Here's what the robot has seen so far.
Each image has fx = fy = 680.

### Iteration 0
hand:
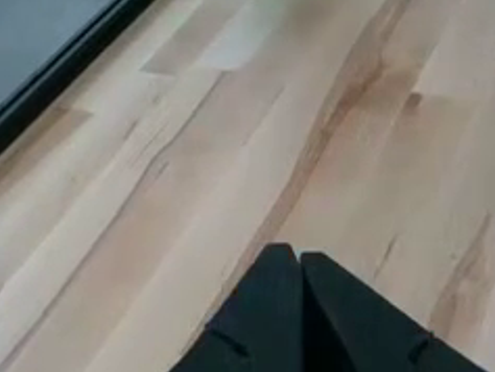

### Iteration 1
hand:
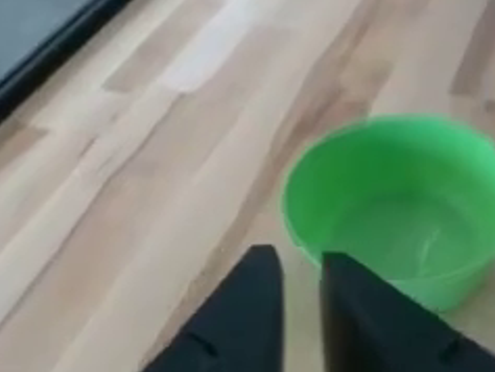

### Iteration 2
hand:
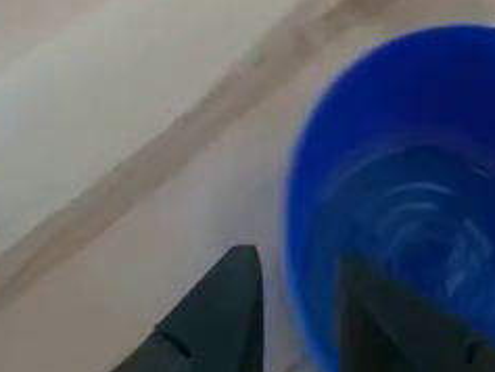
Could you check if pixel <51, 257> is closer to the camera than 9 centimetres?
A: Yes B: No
B
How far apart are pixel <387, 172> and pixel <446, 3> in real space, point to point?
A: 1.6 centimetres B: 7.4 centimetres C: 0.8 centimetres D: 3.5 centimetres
B
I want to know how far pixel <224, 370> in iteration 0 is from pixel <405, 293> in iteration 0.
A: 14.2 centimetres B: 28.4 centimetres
B
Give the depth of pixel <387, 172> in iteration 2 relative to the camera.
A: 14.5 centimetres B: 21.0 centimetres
B
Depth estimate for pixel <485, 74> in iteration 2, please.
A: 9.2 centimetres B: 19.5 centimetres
B
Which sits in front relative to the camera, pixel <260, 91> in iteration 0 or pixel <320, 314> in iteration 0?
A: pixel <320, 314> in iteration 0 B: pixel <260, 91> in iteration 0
A
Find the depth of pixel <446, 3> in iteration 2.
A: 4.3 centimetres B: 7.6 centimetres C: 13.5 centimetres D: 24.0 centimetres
D
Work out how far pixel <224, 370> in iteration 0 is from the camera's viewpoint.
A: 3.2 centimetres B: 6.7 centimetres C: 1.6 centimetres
B
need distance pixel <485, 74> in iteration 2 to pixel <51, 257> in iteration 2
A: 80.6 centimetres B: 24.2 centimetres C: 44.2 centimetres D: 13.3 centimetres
D
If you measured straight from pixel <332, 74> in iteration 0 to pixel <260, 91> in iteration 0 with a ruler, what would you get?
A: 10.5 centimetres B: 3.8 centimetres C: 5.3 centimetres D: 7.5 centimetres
C
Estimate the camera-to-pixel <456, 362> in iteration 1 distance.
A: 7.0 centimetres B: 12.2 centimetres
A
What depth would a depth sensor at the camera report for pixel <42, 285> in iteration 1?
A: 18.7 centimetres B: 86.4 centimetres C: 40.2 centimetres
C
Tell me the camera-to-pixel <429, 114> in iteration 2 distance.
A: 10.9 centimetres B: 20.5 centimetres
B
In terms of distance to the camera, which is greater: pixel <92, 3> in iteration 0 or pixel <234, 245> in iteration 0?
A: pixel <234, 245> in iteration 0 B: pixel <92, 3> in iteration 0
B
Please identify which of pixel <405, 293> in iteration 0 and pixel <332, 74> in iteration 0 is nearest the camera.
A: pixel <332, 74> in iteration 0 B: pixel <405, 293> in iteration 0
B
